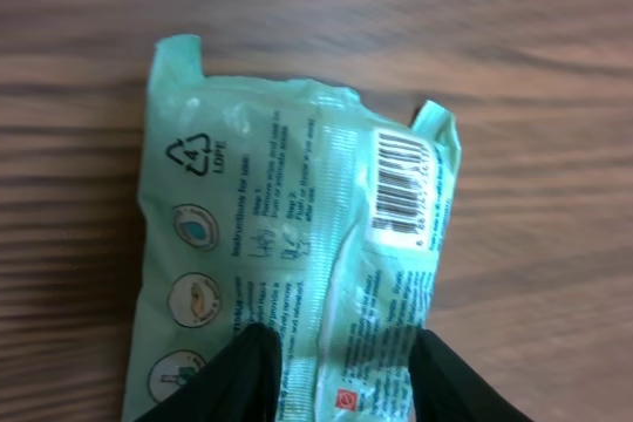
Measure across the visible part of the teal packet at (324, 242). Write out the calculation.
True size ~ 7.1 cm
Endpoints: (147, 227), (439, 252)
Apparent size = sqrt((439 - 147)**2 + (252 - 227)**2) = 293 px
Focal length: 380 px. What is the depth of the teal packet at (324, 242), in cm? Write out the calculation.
Depth = focal length * true size / apparent size = 380 * 7.1 / 293 = 9.2 cm
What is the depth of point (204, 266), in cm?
8.8
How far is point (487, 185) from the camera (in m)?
0.125
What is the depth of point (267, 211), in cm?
8.5
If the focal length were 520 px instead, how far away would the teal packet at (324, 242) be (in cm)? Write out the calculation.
Depth = focal length * true size / apparent size = 520 * 7.1 / 293 = 12.6 cm
